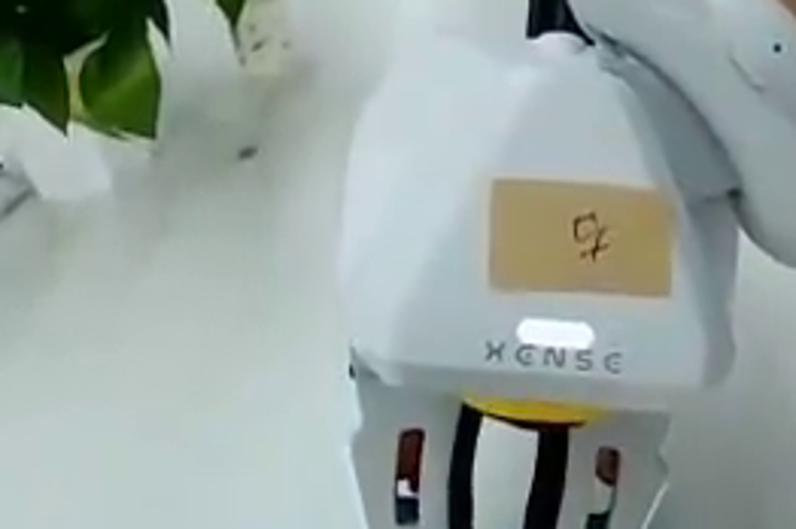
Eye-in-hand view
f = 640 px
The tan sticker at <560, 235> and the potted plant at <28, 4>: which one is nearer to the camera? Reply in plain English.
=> From the camera's viewpoint, the closer of the tan sticker at <560, 235> and the potted plant at <28, 4> is the tan sticker.
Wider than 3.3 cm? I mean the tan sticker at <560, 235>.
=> no
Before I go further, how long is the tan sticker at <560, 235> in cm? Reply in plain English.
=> The actual length of the tan sticker at <560, 235> is close to 2.5 cm.
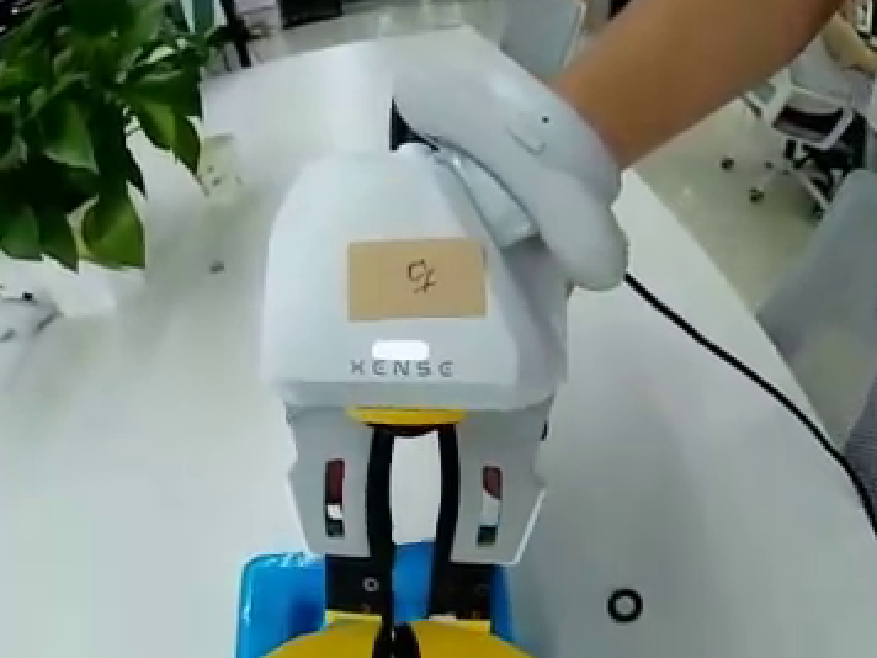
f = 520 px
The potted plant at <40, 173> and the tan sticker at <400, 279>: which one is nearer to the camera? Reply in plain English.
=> From the camera's viewpoint, the closer of the potted plant at <40, 173> and the tan sticker at <400, 279> is the tan sticker.
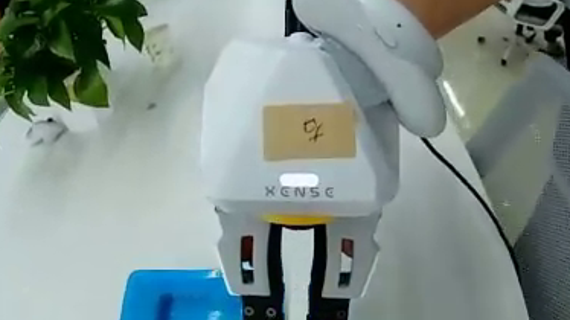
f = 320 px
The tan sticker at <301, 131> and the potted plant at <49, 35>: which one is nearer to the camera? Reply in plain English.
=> From the camera's viewpoint, the closer of the tan sticker at <301, 131> and the potted plant at <49, 35> is the tan sticker.
